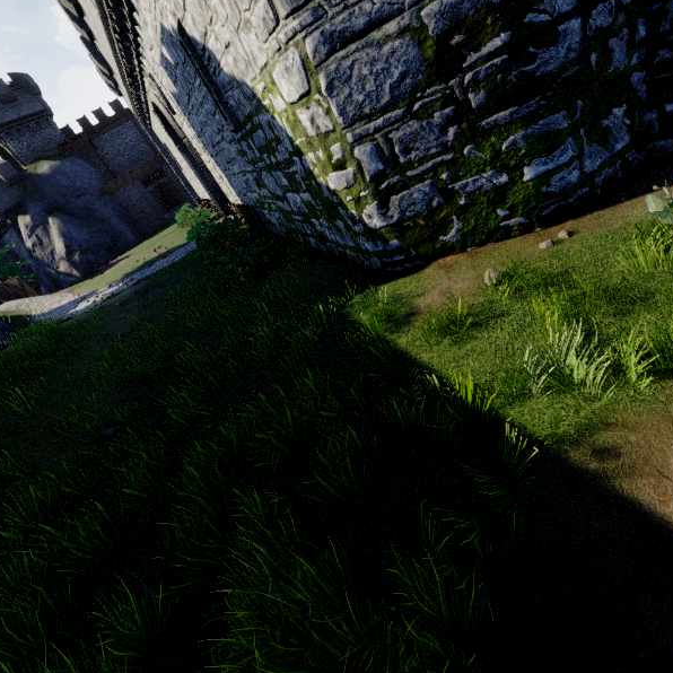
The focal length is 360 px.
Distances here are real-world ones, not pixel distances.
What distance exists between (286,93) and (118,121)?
154 feet

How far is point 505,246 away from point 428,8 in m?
3.22

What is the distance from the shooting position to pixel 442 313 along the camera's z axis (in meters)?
5.02

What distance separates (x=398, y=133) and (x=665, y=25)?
152 inches

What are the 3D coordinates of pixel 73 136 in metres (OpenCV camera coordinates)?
(-26.49, -20.33, 37.01)

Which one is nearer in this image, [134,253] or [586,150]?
[586,150]

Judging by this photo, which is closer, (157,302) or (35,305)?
(157,302)

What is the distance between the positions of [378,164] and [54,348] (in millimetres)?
11086

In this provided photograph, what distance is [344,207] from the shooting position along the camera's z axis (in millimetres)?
6451

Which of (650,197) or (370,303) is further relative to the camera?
(370,303)

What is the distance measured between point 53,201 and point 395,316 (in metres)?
43.2

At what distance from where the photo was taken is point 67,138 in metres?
38.7

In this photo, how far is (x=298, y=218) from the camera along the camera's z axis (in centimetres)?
950

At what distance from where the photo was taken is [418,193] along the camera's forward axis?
559 cm

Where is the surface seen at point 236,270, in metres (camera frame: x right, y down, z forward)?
(-2.82, -1.89, 10.31)

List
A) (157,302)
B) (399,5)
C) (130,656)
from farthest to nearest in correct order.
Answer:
(157,302), (399,5), (130,656)

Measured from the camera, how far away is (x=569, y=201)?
523cm

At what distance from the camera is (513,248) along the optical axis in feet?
17.7

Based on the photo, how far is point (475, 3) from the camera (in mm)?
4028

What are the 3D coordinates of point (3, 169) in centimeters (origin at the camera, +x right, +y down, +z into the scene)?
(-3108, -1564, 3448)

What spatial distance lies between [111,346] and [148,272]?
10973 mm

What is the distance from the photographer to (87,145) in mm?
40495

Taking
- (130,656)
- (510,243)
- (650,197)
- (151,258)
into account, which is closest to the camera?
(650,197)
